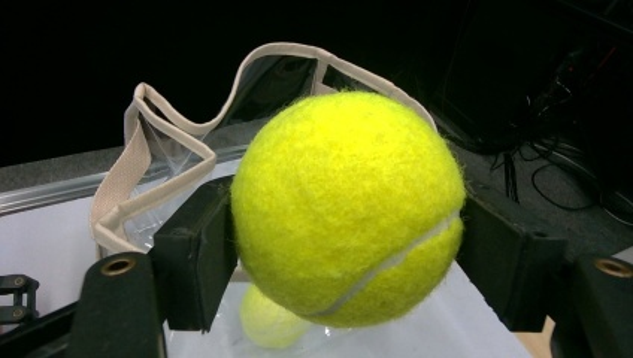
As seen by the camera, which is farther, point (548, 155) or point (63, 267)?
point (548, 155)

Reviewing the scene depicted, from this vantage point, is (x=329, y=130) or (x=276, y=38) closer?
(x=329, y=130)

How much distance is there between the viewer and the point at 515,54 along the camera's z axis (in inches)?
53.10

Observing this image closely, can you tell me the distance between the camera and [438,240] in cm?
7.8

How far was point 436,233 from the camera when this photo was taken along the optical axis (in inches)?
3.05

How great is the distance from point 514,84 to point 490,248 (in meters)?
1.604

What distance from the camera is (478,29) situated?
1.434 m

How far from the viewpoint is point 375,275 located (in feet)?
0.244

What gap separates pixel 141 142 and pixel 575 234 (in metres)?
1.563

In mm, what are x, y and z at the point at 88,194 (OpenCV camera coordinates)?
(-849, 60, 1204)

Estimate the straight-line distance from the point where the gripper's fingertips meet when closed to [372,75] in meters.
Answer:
0.207

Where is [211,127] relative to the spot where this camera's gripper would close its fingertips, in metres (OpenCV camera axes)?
(-0.091, -0.047, 0.143)

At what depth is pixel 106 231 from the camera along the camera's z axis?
5.95 inches

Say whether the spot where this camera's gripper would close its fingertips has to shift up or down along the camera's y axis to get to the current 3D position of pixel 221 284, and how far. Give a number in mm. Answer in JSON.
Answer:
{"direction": "down", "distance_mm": 20}

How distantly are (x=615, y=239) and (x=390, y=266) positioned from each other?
5.550ft

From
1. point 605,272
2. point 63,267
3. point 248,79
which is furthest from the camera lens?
point 63,267

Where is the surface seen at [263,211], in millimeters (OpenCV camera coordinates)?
(-12, 8, 77)

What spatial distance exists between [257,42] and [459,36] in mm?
804

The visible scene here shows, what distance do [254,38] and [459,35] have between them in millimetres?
811

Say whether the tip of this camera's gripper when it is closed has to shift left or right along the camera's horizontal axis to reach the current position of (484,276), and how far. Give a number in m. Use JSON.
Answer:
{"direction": "right", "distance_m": 0.034}

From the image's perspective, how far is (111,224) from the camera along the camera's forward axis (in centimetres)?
16.1

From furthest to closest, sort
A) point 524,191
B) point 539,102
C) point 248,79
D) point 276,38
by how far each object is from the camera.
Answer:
point 539,102 > point 524,191 > point 276,38 > point 248,79

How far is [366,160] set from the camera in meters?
0.071

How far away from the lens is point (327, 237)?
0.234 ft

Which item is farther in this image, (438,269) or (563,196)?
(563,196)

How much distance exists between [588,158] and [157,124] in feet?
6.417

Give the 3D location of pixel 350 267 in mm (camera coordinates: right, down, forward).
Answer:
(8, 20, 72)
